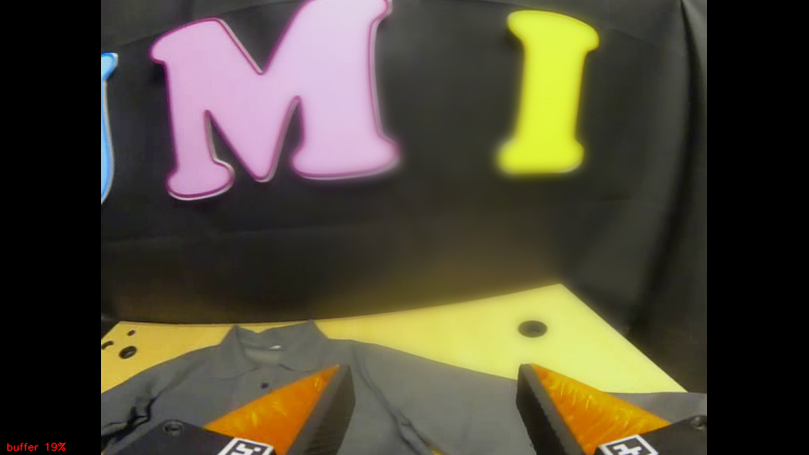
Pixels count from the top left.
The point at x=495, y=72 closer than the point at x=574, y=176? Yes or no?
yes
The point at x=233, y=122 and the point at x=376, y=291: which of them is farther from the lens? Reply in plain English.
Of the point at x=233, y=122 and the point at x=376, y=291, the more remote from the camera is the point at x=376, y=291.
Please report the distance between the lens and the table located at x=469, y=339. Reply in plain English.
The camera depth at the table located at x=469, y=339 is 52.2 cm.
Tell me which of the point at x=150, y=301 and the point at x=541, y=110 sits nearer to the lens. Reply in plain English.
For the point at x=150, y=301 versus the point at x=541, y=110, closer to the camera is the point at x=541, y=110.
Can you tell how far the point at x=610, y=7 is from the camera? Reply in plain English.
Relative to the camera, the point at x=610, y=7 sits at a depth of 41.1 cm.
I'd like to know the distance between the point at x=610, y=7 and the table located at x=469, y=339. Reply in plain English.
A string stretched from the point at x=610, y=7 to the table located at x=469, y=339 would measure 75.6 cm.
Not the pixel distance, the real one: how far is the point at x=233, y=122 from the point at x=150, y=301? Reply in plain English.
The Euclidean distance from the point at x=233, y=122 to the point at x=150, y=301 measures 48.7 cm.
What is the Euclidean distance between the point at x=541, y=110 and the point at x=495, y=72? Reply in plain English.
The real-world distance between the point at x=541, y=110 and the point at x=495, y=72 is approximately 10.7 cm.
